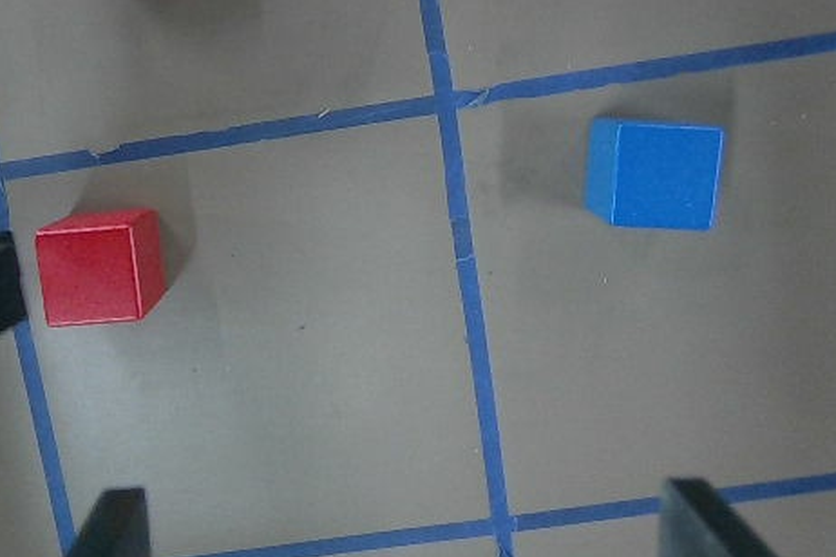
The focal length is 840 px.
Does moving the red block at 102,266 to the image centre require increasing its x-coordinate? yes
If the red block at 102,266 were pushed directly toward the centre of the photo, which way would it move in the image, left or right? right
